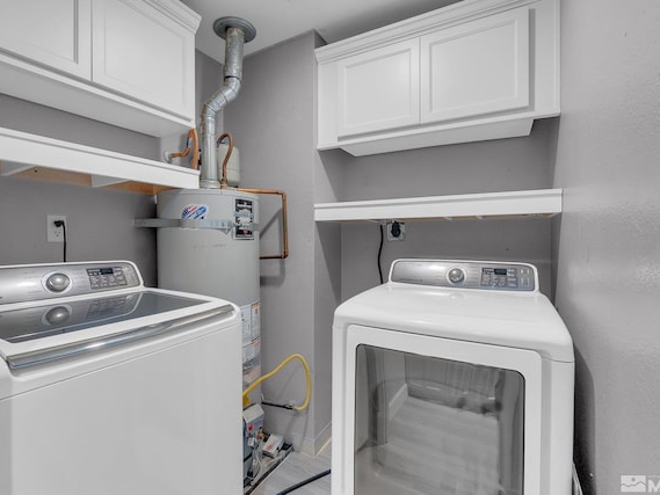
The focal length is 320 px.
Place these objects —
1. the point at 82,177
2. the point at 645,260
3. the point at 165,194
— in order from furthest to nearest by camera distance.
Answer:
the point at 165,194
the point at 82,177
the point at 645,260

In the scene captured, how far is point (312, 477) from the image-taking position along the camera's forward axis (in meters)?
1.92

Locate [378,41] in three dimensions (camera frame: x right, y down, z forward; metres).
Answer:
(0.28, -1.21, 1.90)

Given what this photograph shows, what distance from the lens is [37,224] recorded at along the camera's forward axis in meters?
1.46

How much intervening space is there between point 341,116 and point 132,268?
1470 mm

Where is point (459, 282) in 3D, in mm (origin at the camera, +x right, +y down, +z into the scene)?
(617, 165, 1557)

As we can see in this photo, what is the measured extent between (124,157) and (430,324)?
1393 millimetres

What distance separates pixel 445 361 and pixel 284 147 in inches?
66.6

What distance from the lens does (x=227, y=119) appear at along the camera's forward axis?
2413mm

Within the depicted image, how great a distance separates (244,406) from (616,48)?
218 centimetres

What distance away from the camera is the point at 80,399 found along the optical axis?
768mm

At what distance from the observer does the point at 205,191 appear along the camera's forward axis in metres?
1.73

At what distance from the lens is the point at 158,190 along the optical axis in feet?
5.89

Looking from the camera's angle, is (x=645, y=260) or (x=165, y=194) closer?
(x=645, y=260)

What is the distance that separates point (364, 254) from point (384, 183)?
1.76ft

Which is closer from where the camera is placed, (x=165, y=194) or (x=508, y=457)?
(x=508, y=457)

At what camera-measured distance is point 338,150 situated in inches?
93.2

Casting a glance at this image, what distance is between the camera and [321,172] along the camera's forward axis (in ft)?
7.19

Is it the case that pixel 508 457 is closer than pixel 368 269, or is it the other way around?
pixel 508 457

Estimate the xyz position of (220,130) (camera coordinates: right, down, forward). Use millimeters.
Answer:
(-822, -880, 2392)

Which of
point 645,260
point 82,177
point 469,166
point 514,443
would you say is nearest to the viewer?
point 645,260

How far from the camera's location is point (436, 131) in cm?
181

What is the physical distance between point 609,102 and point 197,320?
1.33 metres
